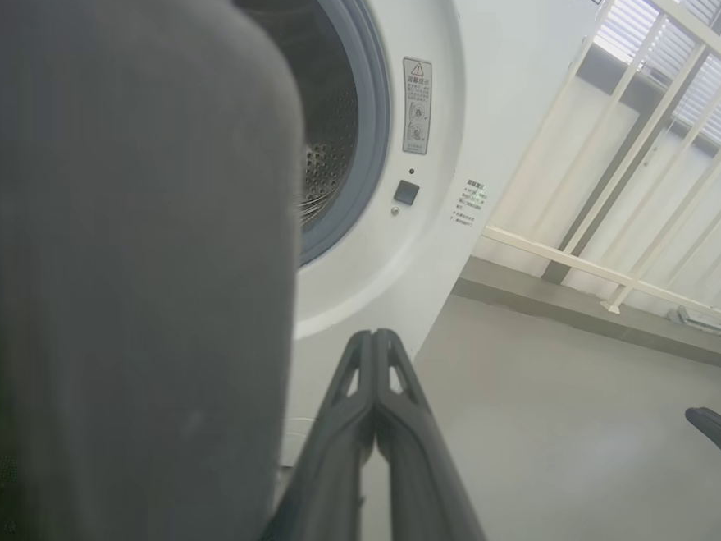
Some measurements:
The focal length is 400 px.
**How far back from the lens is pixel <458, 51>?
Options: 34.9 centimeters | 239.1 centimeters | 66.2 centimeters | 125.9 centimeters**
34.9 centimeters

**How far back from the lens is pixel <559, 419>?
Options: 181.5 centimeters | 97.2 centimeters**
97.2 centimeters

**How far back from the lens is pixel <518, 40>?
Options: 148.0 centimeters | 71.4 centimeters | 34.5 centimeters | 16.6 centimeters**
34.5 centimeters

